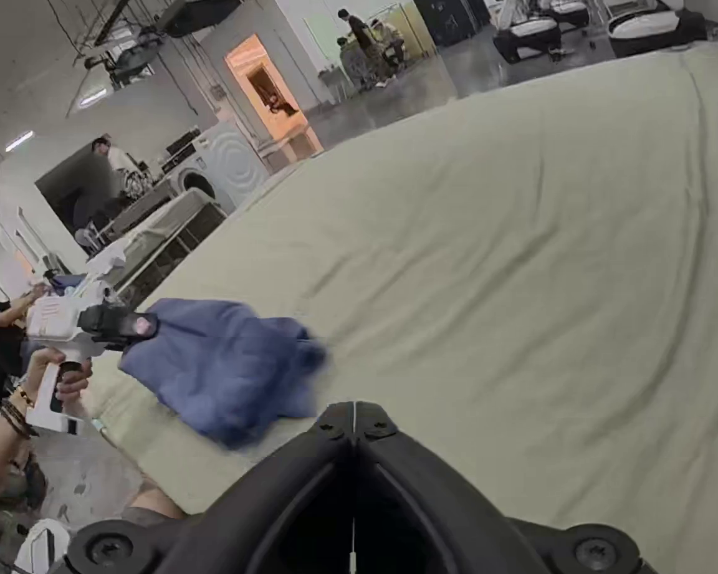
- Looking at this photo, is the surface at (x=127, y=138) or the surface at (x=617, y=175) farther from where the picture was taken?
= surface at (x=127, y=138)
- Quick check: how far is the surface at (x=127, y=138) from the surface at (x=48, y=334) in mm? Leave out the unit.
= 7678
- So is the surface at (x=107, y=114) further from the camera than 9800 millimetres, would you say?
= Nope
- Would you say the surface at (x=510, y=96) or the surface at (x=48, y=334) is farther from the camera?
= surface at (x=510, y=96)
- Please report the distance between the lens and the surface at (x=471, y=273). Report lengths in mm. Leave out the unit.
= 375
